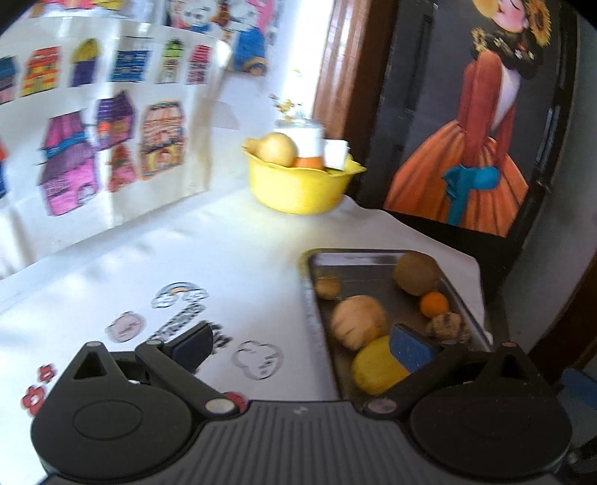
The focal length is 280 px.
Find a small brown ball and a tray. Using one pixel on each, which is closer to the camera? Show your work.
Small brown ball: pixel (359, 320), depth ≈ 24.4 cm
Tray: pixel (363, 271), depth ≈ 36.4 cm
Comparison: 24.4 < 36.4
Closer: small brown ball
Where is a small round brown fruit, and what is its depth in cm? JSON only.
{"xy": [417, 273], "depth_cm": 31.3}
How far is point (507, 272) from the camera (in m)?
1.03
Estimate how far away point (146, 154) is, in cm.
30.1
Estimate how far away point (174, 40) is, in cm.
24.1
